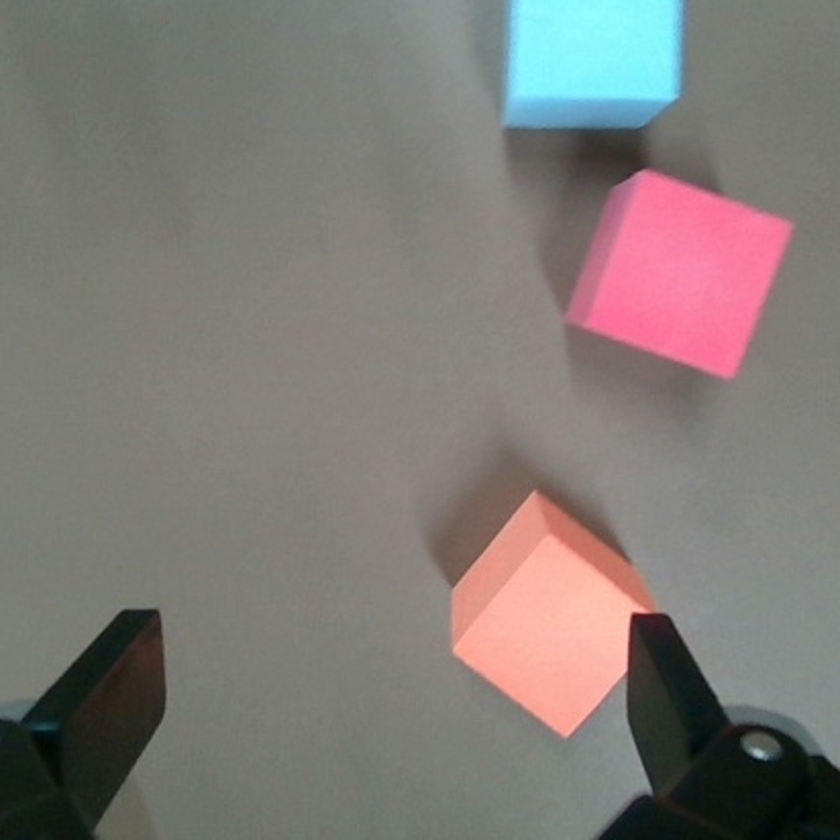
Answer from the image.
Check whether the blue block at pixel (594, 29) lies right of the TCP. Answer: Yep
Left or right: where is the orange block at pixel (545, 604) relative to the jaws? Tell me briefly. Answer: Hmm, right.
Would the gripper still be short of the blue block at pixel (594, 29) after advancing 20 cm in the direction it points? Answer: Nope
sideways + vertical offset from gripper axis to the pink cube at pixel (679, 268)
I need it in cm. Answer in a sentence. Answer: Translate 9.6 cm right and 8.4 cm up.
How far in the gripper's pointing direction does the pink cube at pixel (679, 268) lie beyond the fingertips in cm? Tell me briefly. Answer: Close to 13.3 cm.
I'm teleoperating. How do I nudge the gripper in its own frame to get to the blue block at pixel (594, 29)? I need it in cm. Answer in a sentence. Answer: In gripper coordinates, the offset from the fingertips to the blue block at pixel (594, 29) is 6.4 cm right, 16.9 cm up and 13.3 cm forward.
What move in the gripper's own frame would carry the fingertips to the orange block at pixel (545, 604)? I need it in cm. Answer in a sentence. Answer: You'd move 4.9 cm right, 4.4 cm down and 13.5 cm forward.
